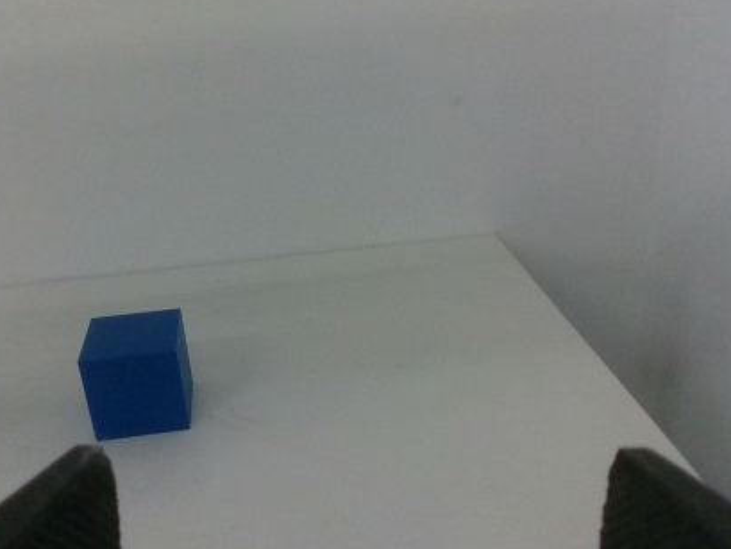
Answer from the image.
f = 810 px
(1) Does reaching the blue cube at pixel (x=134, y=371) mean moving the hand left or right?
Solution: Left
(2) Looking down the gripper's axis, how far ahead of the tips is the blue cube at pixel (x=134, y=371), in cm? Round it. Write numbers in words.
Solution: Twenty-nine centimetres
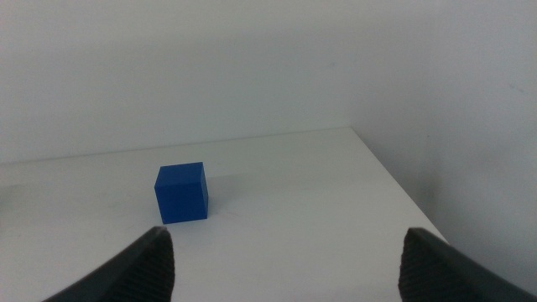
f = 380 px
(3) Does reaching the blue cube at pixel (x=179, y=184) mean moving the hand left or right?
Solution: Left
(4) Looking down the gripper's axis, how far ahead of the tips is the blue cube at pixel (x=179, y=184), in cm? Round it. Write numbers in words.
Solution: Twenty-nine centimetres
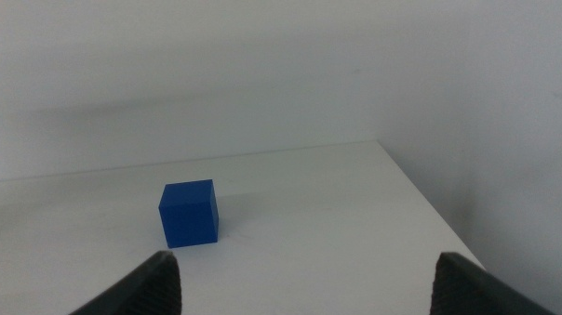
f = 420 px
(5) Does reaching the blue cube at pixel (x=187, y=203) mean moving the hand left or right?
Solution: Left
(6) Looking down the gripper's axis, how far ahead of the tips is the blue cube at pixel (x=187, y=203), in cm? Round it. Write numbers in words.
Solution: Twenty-nine centimetres
